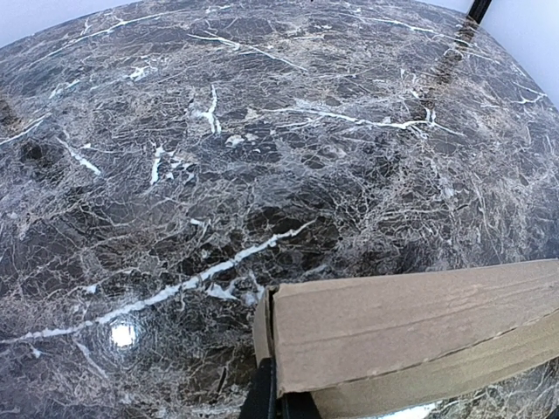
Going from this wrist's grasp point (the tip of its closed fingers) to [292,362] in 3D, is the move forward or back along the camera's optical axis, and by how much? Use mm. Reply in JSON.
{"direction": "back", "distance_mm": 17}

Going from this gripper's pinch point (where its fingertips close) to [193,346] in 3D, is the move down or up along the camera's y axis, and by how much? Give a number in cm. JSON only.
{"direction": "down", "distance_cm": 3.4}

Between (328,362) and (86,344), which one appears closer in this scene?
(328,362)

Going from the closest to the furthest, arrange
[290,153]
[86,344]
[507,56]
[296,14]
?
[86,344]
[290,153]
[296,14]
[507,56]

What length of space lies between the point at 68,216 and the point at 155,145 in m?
0.099

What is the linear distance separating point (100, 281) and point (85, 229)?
47 millimetres

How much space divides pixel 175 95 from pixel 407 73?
0.927ft

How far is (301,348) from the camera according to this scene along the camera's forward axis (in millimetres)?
81

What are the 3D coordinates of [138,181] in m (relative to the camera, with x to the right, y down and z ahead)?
(-0.110, -0.024, 0.229)

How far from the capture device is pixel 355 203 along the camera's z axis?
23.3 centimetres

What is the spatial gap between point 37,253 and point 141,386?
0.138 m

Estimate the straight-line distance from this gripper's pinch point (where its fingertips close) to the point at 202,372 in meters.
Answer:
0.101

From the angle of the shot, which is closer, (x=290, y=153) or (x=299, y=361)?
(x=299, y=361)

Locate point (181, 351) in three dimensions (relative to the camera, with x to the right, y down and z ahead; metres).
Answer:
(-0.058, 0.091, 0.173)

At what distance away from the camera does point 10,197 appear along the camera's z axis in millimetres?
213

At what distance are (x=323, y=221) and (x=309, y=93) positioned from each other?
0.476ft

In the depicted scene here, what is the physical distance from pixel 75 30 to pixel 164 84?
26.9cm

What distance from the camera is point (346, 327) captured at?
89 millimetres

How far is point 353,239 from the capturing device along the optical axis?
0.716 feet

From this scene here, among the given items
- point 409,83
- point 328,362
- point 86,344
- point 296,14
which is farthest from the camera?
point 296,14

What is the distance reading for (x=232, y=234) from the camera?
21.4 centimetres

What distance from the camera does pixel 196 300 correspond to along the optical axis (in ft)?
0.622

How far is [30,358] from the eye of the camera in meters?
0.154

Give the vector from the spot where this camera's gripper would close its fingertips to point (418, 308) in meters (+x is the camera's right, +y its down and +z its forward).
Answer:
(0.050, -0.019, 0.002)

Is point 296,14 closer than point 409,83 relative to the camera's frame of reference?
No

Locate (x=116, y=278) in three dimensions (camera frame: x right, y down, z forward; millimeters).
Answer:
(-111, 49, 191)

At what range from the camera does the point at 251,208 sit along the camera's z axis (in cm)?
22.5
